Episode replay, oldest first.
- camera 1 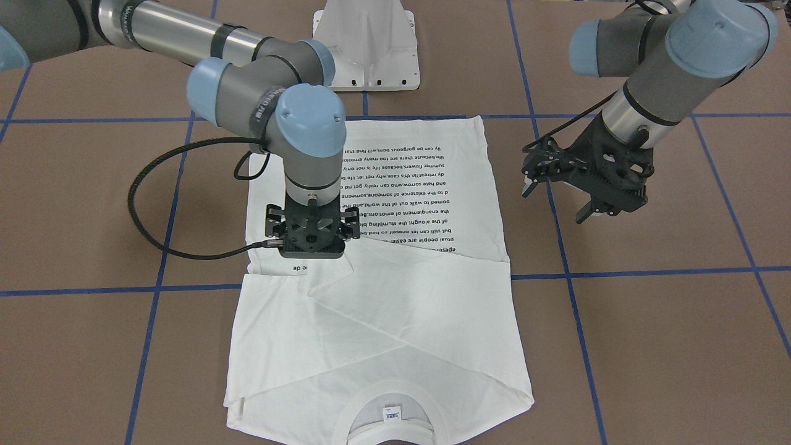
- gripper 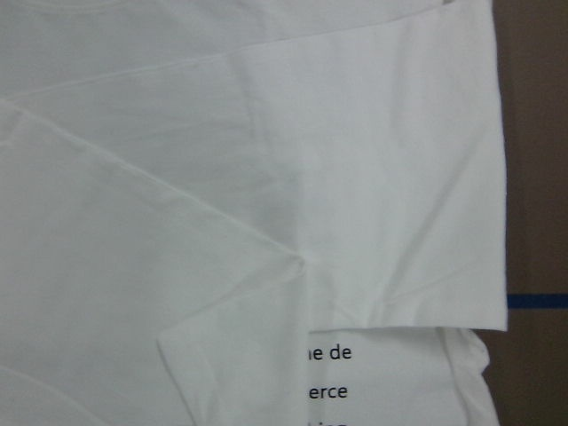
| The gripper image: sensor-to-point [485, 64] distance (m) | 0.286 |
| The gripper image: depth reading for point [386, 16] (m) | 0.281 |
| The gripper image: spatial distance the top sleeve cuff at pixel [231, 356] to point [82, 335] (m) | 0.086 |
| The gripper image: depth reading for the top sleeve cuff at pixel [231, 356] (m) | 0.243 |
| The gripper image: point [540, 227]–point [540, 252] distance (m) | 0.017 |
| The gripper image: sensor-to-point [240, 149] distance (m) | 0.258 |
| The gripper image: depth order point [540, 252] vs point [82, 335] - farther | point [540, 252] |
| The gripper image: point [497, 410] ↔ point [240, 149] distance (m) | 0.234 |
